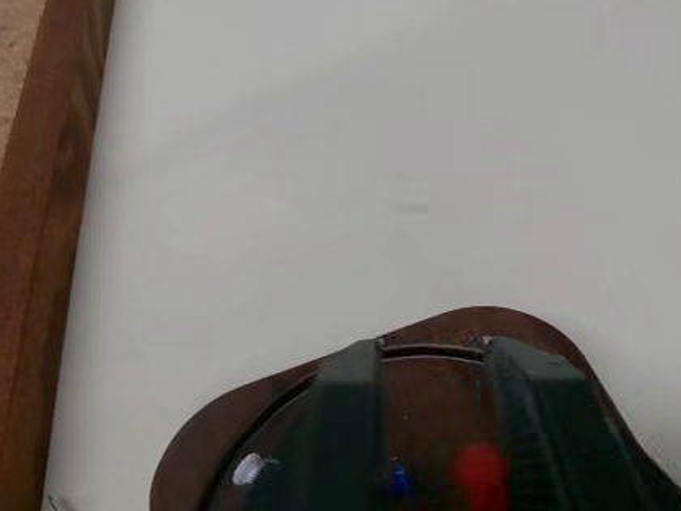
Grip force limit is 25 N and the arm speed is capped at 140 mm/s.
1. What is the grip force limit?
The grip force limit is 25 N.
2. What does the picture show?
A close view of a pale flat surface with a wooden edge on the left, and dark gripper fingers over a dark brown object with rounded corners at the bottom.
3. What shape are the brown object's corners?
The visible corners are rounded.
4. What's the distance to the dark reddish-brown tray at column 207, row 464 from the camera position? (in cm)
Around 13cm.
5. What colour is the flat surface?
White or light grey
